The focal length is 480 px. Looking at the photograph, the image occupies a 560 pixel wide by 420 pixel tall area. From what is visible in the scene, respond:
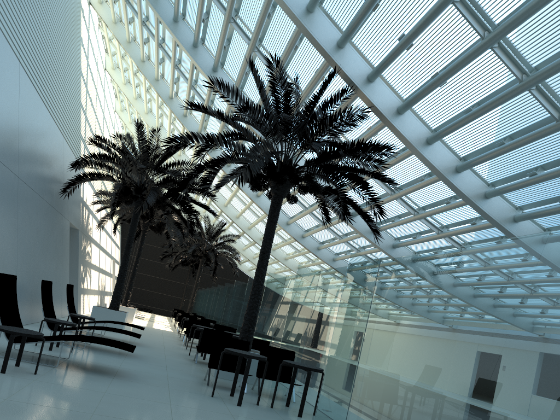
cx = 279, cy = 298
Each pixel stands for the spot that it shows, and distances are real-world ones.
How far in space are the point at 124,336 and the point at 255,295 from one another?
217 inches

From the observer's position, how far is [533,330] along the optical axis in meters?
4.13

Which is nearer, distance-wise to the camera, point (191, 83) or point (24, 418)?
point (24, 418)

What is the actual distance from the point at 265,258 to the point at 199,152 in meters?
3.14

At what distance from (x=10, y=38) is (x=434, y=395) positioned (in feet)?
35.3

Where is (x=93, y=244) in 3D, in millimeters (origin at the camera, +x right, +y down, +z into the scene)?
(-8840, -2590, 22635)

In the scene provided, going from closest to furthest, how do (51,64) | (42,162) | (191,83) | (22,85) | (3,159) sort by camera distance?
(3,159)
(22,85)
(42,162)
(51,64)
(191,83)

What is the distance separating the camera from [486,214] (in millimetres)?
11237

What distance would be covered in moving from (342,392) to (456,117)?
6.65 meters

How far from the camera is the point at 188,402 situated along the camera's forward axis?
21.4 ft

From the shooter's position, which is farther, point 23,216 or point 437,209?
point 437,209

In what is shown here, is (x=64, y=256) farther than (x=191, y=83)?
No

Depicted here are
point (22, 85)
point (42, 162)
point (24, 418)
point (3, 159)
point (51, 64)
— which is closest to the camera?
point (24, 418)

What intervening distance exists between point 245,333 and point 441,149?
6.12 m

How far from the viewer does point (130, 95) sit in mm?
26670

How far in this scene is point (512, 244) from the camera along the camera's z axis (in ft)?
15.2

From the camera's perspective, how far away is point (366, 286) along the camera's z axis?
7377mm

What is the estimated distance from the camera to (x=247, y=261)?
37080mm

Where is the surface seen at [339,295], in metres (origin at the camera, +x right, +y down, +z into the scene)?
(1.10, -0.06, 8.77)

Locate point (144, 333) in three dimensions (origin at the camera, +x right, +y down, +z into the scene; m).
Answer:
(-4.77, 1.21, 16.73)

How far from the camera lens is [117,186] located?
1408 centimetres

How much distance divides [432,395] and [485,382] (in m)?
0.85

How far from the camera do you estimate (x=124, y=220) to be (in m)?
18.8
